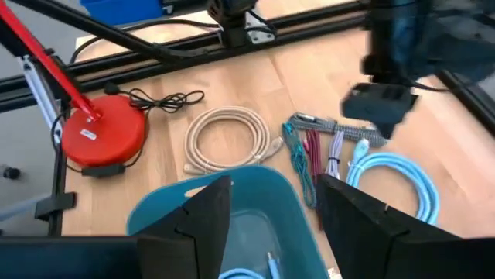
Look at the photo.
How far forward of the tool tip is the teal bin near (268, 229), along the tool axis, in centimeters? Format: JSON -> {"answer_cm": 19.8}
